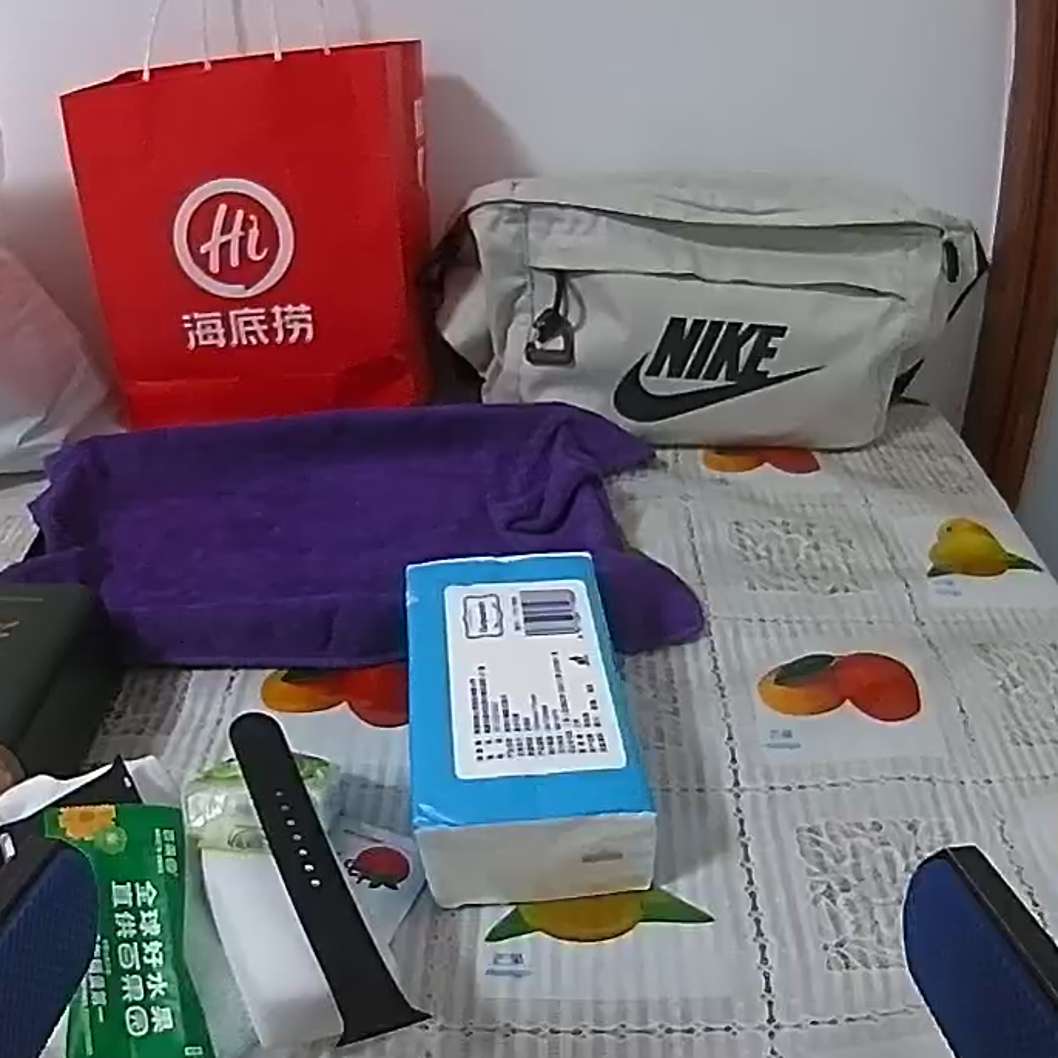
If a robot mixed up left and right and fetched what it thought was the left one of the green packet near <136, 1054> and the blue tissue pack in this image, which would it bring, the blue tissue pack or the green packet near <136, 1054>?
The blue tissue pack
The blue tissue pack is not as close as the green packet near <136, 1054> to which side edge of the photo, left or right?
Left
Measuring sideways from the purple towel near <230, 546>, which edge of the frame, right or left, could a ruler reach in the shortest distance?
Left
